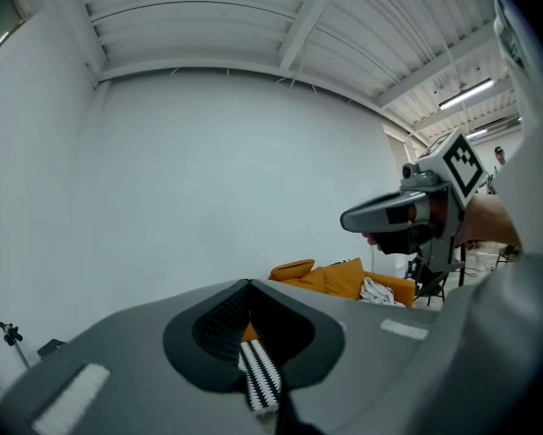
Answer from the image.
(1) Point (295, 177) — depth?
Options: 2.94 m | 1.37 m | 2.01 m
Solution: 1.37 m
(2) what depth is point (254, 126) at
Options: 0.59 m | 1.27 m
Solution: 1.27 m
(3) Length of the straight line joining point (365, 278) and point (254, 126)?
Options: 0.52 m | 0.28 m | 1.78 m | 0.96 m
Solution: 1.78 m
